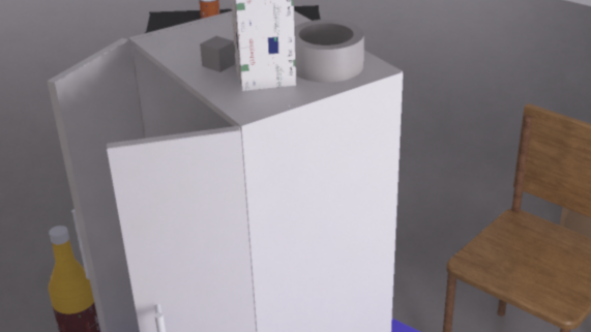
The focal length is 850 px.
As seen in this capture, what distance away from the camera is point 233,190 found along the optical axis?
3.598 ft

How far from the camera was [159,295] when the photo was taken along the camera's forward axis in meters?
1.16

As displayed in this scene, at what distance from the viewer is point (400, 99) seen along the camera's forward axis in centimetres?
119.9

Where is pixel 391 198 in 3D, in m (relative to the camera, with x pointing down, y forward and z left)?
(0.049, 1.283, -0.146)

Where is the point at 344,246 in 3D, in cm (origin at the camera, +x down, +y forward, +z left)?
(12.1, 127.1, -7.3)

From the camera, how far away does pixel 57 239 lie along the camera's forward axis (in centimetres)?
143.1

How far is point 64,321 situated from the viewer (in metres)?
1.50

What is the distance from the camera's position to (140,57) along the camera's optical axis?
1317mm

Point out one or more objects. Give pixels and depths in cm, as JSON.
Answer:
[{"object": "bottle", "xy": [75, 308], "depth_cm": 148.4}]

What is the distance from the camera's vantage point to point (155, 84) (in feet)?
4.44

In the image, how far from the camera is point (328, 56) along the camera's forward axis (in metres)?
1.14
